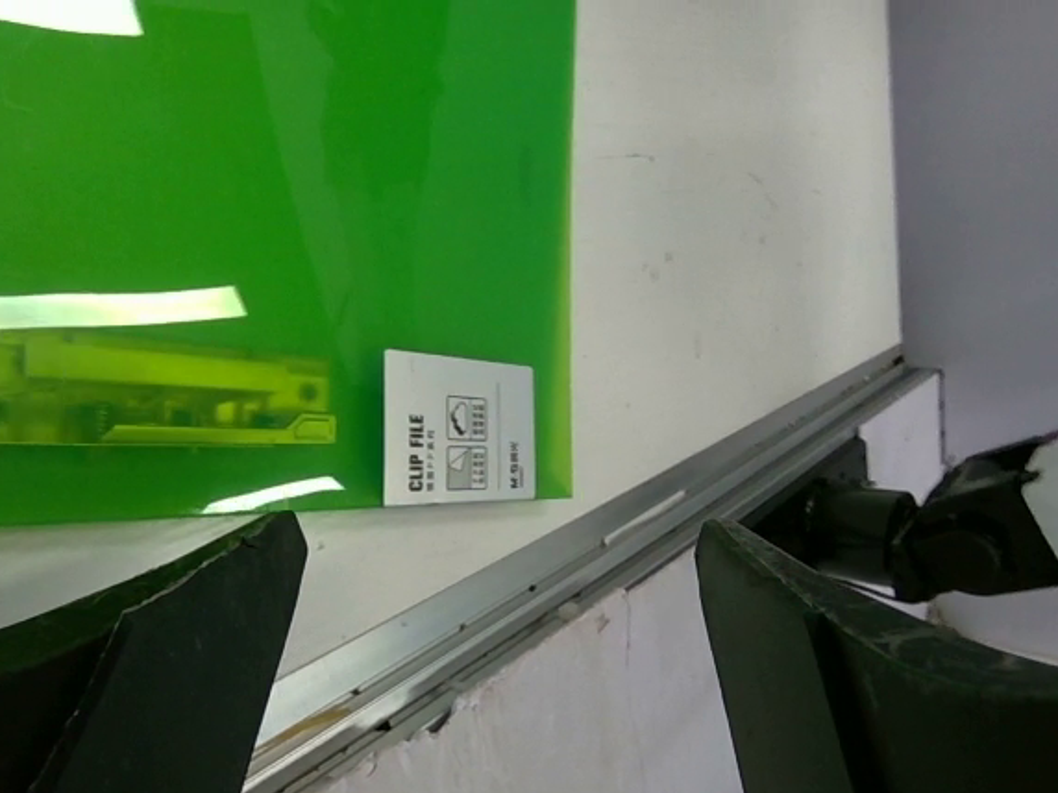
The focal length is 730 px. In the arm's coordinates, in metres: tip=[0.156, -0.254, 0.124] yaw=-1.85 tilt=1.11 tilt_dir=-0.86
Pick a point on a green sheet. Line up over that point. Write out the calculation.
Green sheet: pixel (328, 176)
Spot straight below the gripper: (260, 499)
Gap right in the image ≈ 0.024 m
Gap up in the image ≈ 0.102 m
Image right, in the arm's axes = (cos(yaw), sin(yaw)) = (cos(-1.85), sin(-1.85)) = (-0.276, -0.961)
Image up, in the arm's axes = (-sin(yaw), cos(yaw)) = (0.961, -0.276)
Move = gap right · image right + gap up · image up = 0.024 · (-0.276, -0.961) + 0.102 · (0.961, -0.276) = (0.091, -0.051) m
New position = tip + move = (0.156, -0.254) + (0.091, -0.051) = (0.247, -0.305) m
Distance to move = √(0.091² + (-0.051)²) = 0.104 m
Lined up to begin with (within 0.02 m)? 0.104 ≥ 0.02, so no
